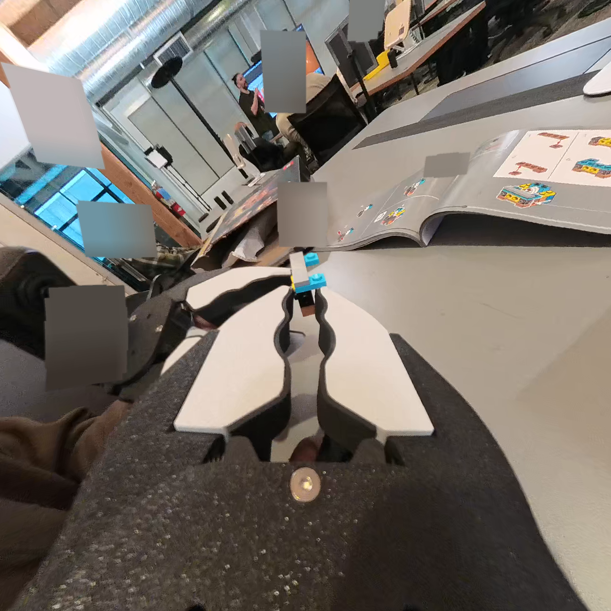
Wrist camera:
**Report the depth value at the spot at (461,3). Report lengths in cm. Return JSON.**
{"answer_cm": 324.3}

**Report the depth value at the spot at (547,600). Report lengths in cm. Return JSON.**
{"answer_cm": 4.1}

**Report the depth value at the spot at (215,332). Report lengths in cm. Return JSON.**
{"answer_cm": 9.4}

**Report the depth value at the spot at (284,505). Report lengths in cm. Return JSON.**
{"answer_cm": 4.7}

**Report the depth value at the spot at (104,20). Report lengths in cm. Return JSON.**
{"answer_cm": 310.1}

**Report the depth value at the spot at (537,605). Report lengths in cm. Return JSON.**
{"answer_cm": 3.8}

